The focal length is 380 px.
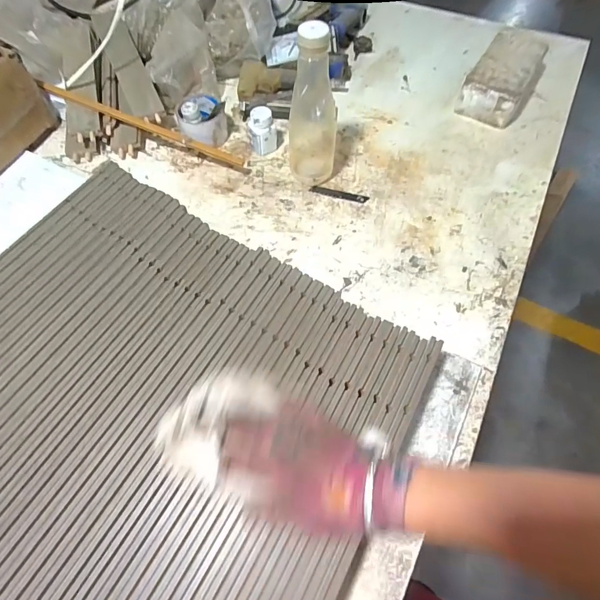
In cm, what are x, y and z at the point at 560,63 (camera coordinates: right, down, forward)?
(57.1, -51.8, 84.4)

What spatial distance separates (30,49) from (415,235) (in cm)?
80.4

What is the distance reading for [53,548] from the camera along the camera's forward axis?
0.333 meters

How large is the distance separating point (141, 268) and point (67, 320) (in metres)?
0.101

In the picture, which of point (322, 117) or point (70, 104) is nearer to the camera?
point (322, 117)

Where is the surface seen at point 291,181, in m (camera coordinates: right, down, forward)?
(-0.015, -0.204, 0.663)

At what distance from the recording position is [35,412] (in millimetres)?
393

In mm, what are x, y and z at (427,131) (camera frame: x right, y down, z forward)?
(242, -319, 730)

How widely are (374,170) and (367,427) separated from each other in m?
0.463

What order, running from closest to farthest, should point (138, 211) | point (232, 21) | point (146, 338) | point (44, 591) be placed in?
point (44, 591)
point (146, 338)
point (138, 211)
point (232, 21)

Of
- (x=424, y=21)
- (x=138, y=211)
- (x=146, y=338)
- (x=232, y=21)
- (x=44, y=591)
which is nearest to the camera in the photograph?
(x=44, y=591)

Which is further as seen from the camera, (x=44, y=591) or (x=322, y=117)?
(x=322, y=117)

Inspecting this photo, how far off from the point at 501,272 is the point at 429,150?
0.277 meters

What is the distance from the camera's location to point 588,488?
0.253 metres

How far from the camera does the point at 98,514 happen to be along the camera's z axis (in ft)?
1.130

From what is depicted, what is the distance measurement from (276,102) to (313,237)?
0.994 ft

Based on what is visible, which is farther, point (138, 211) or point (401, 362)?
point (138, 211)

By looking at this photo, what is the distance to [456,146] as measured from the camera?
2.322ft

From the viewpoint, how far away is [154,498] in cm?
35.1

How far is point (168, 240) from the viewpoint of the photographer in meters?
0.504

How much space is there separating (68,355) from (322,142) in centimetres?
45.3

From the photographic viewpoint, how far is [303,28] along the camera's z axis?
1.551 ft

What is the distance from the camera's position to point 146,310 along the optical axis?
45.2 cm
